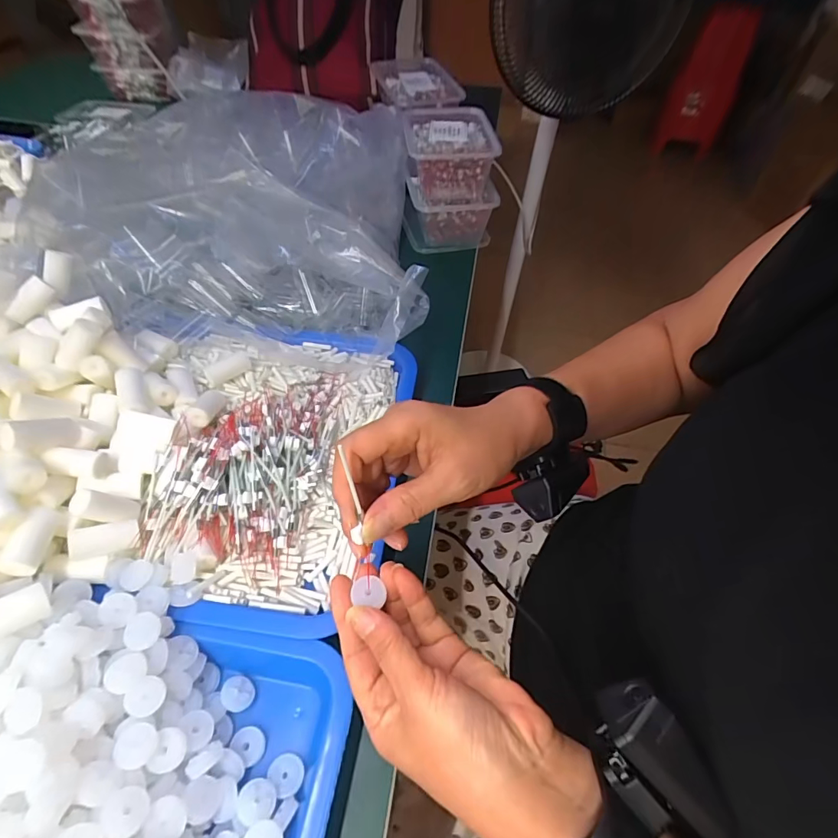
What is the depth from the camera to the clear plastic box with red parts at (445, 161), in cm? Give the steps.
Edge pixels: (406, 151), (501, 151)
True size parallel to the image plane: about 12.5 cm
Size in pixels = 501 - 406 = 95 px
Focal length: about 450 px
Distance = focal length * true size / size in pixels = 450 * 12.5 / 95 = 59.2 cm
